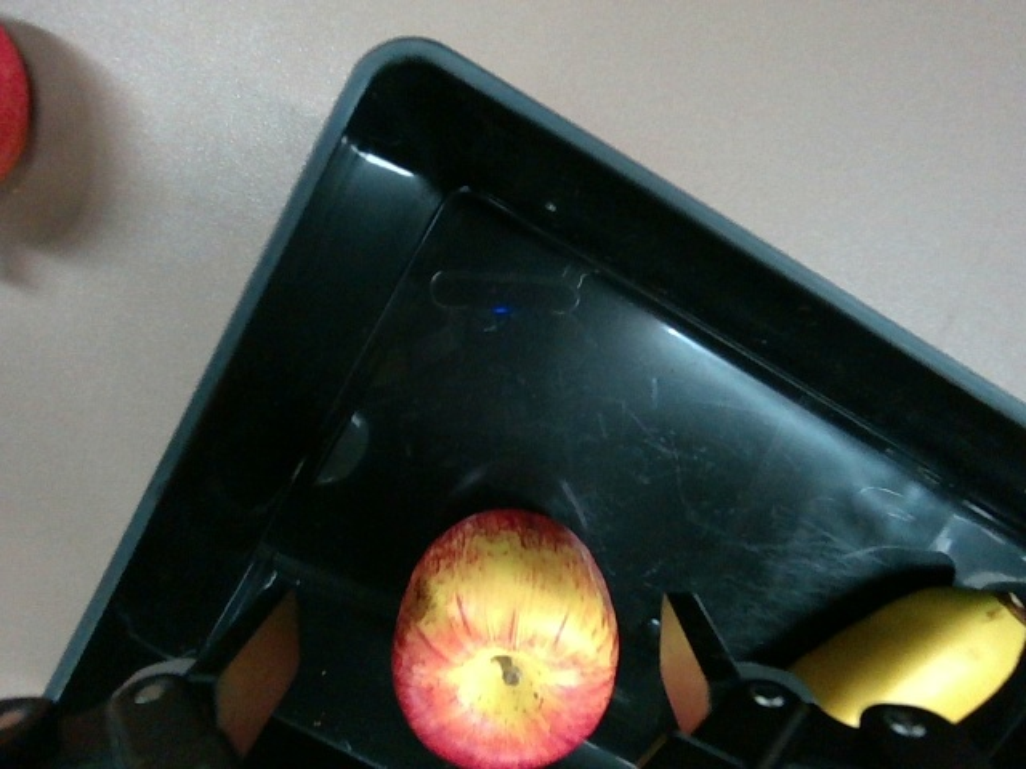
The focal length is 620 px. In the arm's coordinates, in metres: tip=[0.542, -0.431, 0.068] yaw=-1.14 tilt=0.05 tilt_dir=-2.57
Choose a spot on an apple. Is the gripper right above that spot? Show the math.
Apple: at (505, 656)
Where the gripper would land: (479, 626)
Gap right in the picture ≈ 0.007 m
Gap up in the picture ≈ -0.006 m
Picture right, in the arm's axes = (cos(yaw), sin(yaw)) = (cos(-1.14), sin(-1.14)) = (0.418, -0.909)
Picture up, in the arm's axes = (-sin(yaw), cos(yaw)) = (0.909, 0.418)
Move = gap right * picture right + gap up * picture up = 0.007 * (0.418, -0.909) + (-0.006) * (0.909, 0.418) = (-0.003, -0.009) m
Target = tip + move = (0.542, -0.431) + (-0.003, -0.009) = (0.539, -0.440) m
Distance to move = sqrt((-0.003)^2 + (-0.009)^2) = 0.009 m
Lined up (within 0.02 m)? 0.009 < 0.02, so yes
